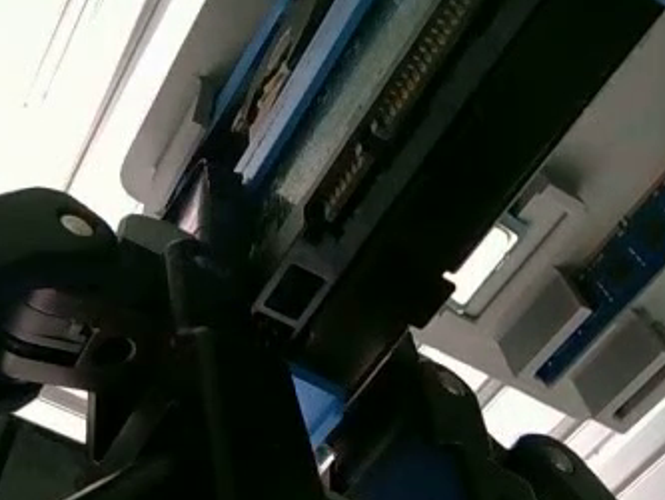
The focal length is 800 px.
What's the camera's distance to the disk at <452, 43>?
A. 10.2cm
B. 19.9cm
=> A
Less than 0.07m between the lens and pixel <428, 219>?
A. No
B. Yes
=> A
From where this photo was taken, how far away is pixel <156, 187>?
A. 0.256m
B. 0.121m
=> A
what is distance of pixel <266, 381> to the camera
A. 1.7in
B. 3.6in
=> B
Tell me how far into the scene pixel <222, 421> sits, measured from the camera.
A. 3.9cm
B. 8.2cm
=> B
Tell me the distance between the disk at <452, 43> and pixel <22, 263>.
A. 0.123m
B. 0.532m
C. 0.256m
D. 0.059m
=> D
